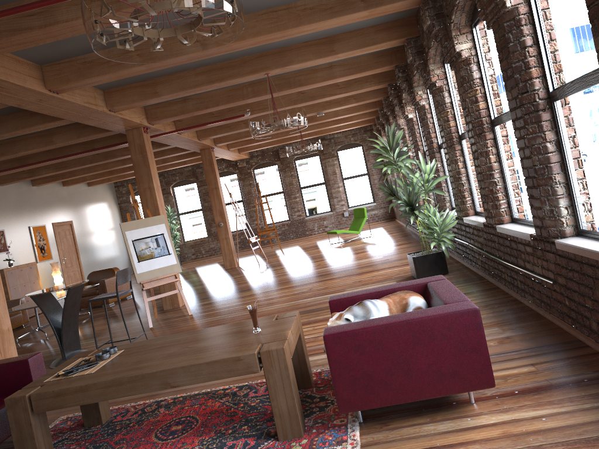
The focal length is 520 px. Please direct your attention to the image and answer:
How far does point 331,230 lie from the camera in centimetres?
1762

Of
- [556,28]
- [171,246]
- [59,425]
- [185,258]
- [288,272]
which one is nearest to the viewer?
[556,28]

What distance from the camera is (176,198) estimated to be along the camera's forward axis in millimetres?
18272

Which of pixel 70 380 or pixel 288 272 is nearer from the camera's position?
pixel 70 380

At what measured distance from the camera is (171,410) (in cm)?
386

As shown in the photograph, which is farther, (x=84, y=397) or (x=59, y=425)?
(x=59, y=425)

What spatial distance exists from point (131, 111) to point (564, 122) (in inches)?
250

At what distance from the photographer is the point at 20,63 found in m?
5.33

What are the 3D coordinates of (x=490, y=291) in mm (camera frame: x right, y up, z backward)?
(1996, -950, -5414)

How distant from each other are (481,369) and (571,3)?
2266mm

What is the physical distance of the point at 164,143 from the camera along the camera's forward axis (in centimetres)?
1082

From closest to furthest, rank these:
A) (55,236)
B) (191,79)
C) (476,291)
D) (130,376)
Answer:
(130,376)
(476,291)
(191,79)
(55,236)

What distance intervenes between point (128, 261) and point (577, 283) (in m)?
16.7

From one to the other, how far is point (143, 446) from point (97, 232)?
46.3ft

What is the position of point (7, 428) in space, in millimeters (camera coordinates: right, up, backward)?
(-2037, -1592, -3621)

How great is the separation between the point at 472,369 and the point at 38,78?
17.0ft

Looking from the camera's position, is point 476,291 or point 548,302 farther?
point 476,291

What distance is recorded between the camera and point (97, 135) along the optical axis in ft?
28.7

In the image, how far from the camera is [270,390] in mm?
2982

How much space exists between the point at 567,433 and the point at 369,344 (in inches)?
40.0

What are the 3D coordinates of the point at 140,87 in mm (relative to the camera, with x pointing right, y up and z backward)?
(-2178, 1553, -7107)

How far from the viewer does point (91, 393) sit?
308cm

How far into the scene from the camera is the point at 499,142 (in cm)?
510
